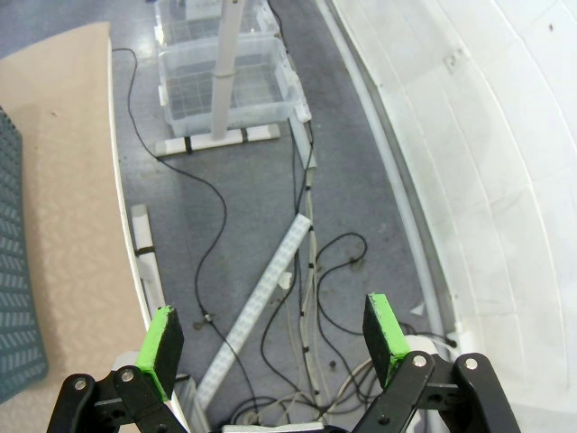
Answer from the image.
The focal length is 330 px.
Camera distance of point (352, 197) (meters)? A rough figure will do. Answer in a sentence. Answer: The depth of point (352, 197) is 1.34 m.
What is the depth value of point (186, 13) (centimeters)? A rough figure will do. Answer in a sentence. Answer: In camera coordinates, point (186, 13) has a depth of 133 cm.
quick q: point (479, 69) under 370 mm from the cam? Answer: No
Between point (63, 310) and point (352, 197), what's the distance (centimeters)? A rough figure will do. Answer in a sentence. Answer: Between point (63, 310) and point (352, 197), the distance is 120 cm.
